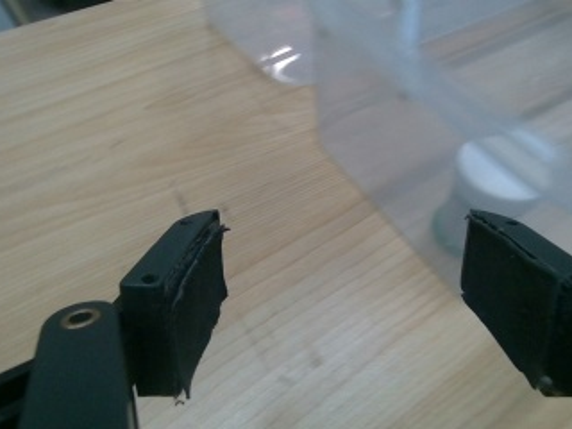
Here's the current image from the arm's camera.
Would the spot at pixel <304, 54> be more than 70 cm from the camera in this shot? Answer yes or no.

no

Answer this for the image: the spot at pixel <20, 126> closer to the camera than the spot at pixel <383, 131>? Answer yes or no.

no

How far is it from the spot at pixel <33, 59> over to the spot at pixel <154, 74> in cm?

11.4 cm

